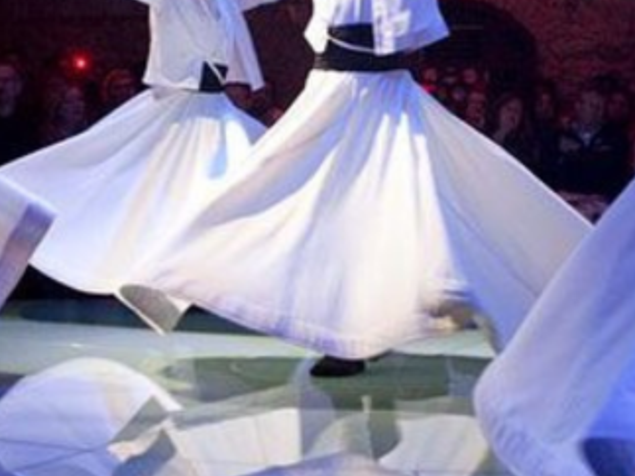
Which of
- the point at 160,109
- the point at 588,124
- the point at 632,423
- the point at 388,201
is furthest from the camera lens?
the point at 588,124

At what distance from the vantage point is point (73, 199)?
7.61 meters

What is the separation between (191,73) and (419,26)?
2.25 meters

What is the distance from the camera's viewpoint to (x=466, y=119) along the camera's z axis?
1040 centimetres

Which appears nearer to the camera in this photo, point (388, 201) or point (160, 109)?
point (388, 201)

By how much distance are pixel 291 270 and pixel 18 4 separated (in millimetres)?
8059

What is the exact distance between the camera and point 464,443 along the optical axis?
4536 millimetres

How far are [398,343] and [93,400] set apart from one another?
1066 mm

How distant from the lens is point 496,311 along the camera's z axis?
16.9 feet

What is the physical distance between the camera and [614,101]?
1034 centimetres

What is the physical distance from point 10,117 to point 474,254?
528 cm

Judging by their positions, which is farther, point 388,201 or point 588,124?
point 588,124

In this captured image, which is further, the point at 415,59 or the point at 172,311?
the point at 415,59

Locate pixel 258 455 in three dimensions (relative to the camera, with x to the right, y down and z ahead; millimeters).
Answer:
(-164, 607, 4295)

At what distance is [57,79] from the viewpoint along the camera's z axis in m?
10.3

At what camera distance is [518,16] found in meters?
11.9

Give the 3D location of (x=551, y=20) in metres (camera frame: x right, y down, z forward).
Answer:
(1.85, -1.72, 11.86)

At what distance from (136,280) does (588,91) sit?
18.1ft

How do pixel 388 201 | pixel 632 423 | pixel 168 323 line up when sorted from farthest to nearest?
pixel 168 323 → pixel 388 201 → pixel 632 423

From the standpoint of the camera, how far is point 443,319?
513cm

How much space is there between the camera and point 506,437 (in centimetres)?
364

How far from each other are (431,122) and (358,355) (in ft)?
3.39

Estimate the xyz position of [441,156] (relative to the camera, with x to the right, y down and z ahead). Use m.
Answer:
(0.46, -0.30, 5.59)
